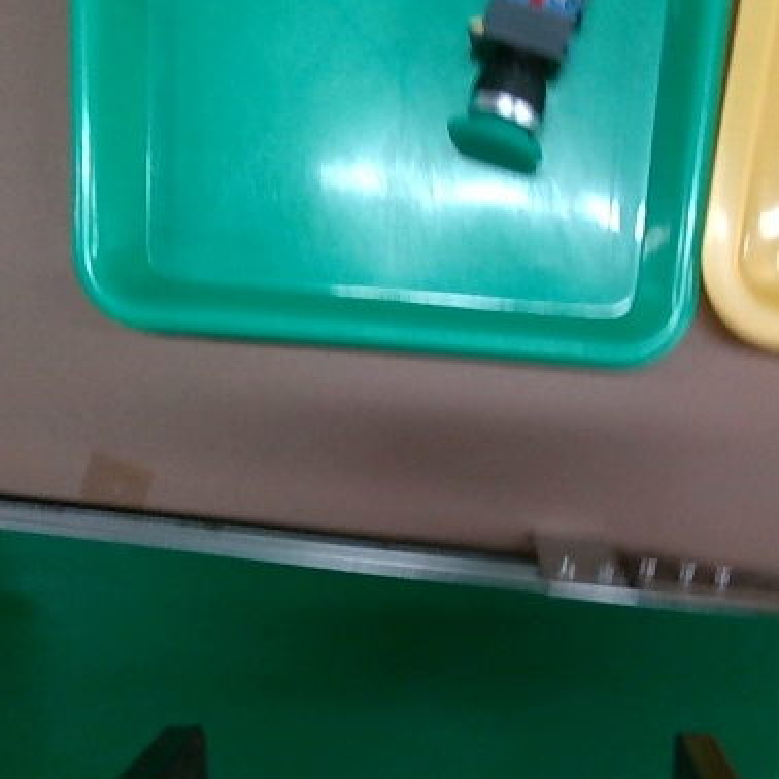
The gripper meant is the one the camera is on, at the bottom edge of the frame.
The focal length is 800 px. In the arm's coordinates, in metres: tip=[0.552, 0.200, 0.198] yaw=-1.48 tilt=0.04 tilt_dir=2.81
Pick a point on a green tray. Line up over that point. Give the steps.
Green tray: pixel (277, 190)
Where the gripper would land: (473, 566)
Gap right in the picture ≈ -0.083 m
Gap up in the picture ≈ 0.148 m
Picture right, in the arm's axes = (cos(yaw), sin(yaw)) = (cos(-1.48), sin(-1.48)) = (0.091, -0.996)
Picture up, in the arm's axes = (-sin(yaw), cos(yaw)) = (0.996, 0.091)
Move = gap right · picture right + gap up · picture up = -0.083 · (0.091, -0.996) + 0.148 · (0.996, 0.091) = (0.140, 0.096) m
Goal = tip + move = (0.552, 0.200) + (0.140, 0.096) = (0.692, 0.296) m
Distance to move = √(0.140² + 0.096²) = 0.170 m
Lined up to begin with (within 0.02 m)? 0.170 ≥ 0.02, so no
